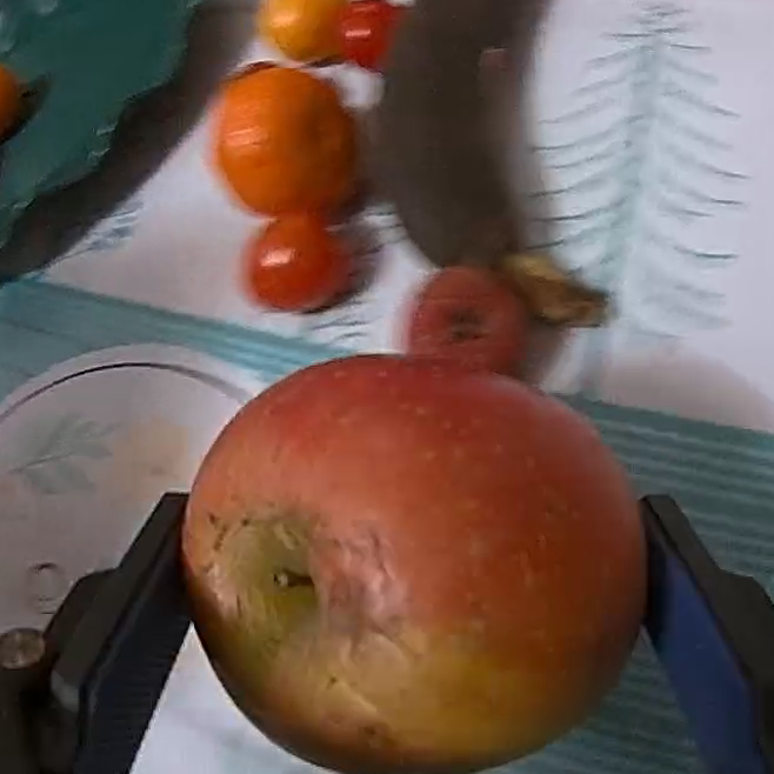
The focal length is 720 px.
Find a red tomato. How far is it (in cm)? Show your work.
Location: (299, 265)
Endpoints: (245, 262), (351, 262)
Apparent span = 351 - 245 = 106 px
Actual span ≈ 2.9 cm
Distance from the camera = focal length · actual span / apparent span = 720 · 2.9 / 106 = 19.7 cm
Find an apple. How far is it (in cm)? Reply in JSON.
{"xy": [411, 546], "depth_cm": 8.4}
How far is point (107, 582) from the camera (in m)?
0.089
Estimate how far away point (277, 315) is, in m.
0.211
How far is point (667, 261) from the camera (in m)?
0.181
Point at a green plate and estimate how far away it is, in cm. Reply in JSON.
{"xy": [91, 32], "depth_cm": 32.7}
